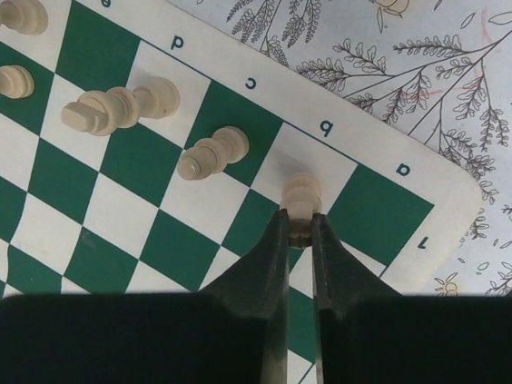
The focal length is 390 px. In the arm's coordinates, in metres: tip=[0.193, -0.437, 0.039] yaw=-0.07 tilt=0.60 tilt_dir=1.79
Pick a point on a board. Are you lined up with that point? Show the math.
Board: at (63, 211)
Going straight down, the gripper lands at: (316, 196)
Gap right in the image ≈ -0.143 m
Gap up in the image ≈ -0.023 m
Image right, in the arm's axes = (cos(yaw), sin(yaw)) = (cos(-0.07), sin(-0.07)) = (0.998, -0.070)
Image up, in the arm's axes = (-sin(yaw), cos(yaw)) = (0.070, 0.998)
Move = gap right × image right + gap up × image up = -0.143 × (0.998, -0.070) + (-0.023) × (0.070, 0.998) = (-0.144, -0.013) m
Target = tip + move = (0.193, -0.437) + (-0.144, -0.013) = (0.049, -0.450) m
Distance to move = √((-0.144)² + (-0.013)²) = 0.145 m
Lined up (within 0.02 m)? 0.145 ≥ 0.02, so no
